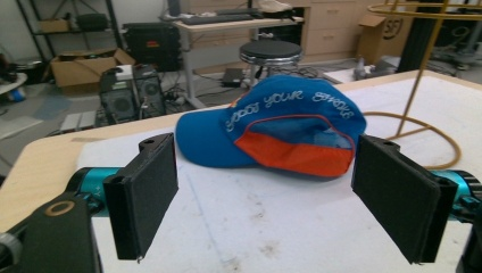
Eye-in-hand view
### What would the baseball cap measure tip to tip (cm)?
25.8

### Judging by the image, how wide do you think the baseball cap is (cm)?
12.0

### Tell me the distance between the camera and the baseball cap. Answer in cm.
31.5

